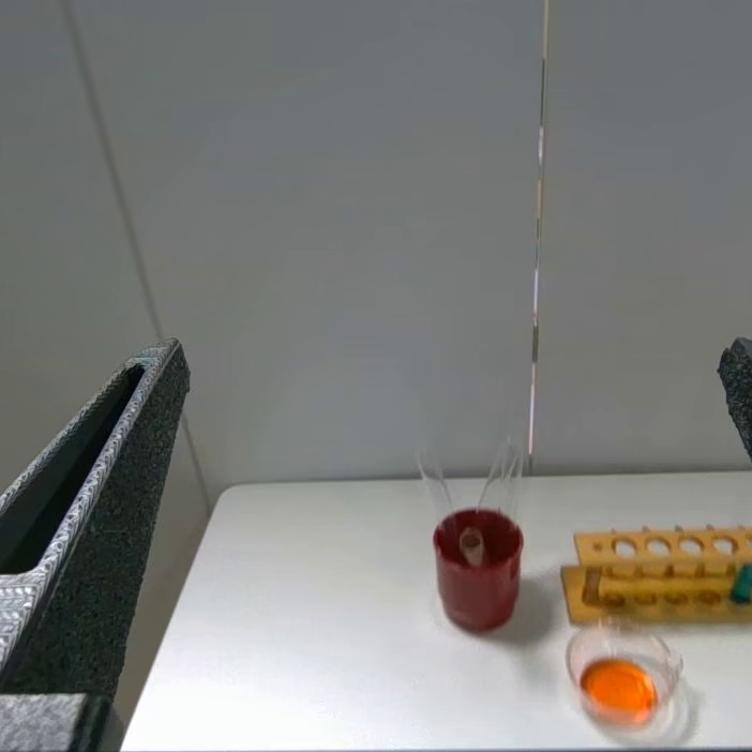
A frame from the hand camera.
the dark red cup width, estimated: 73 millimetres.
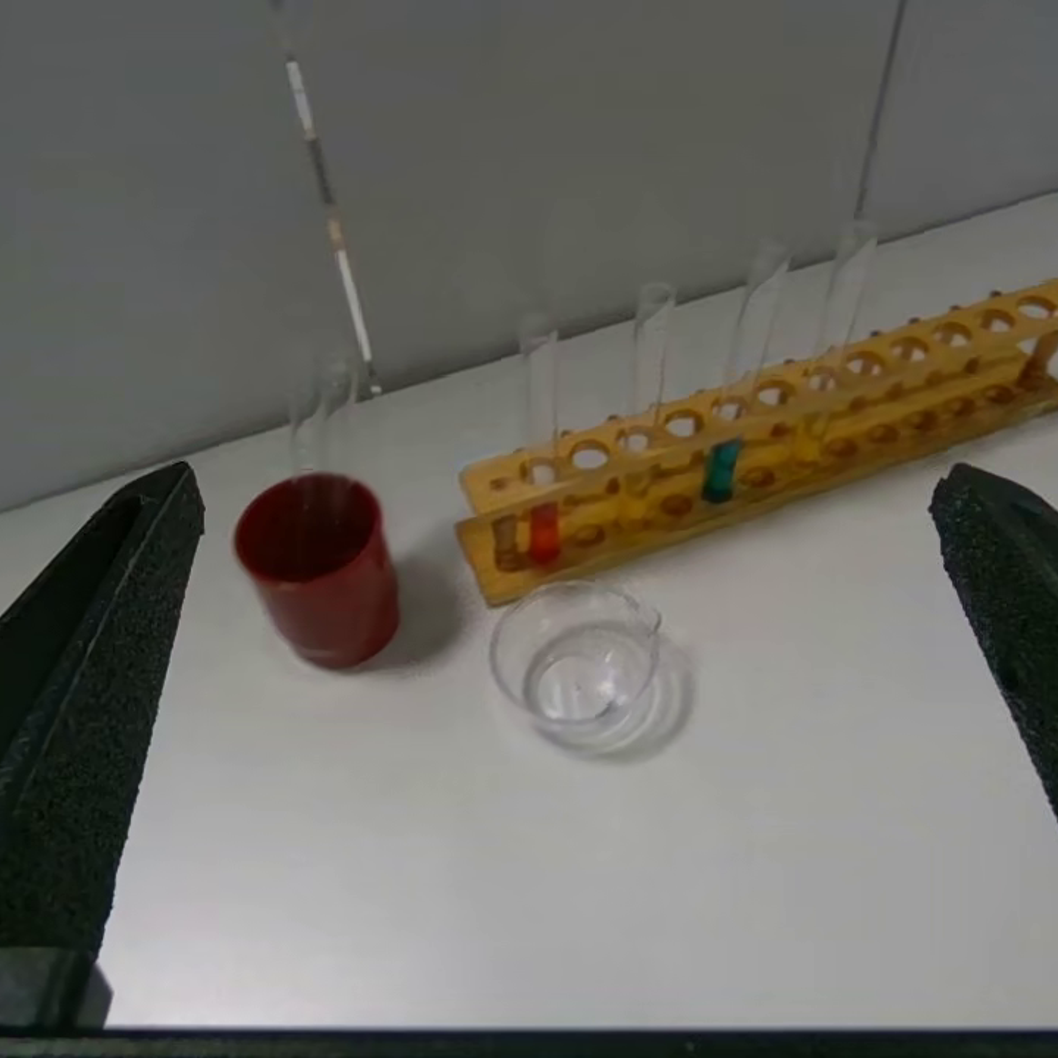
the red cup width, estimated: 71 millimetres.
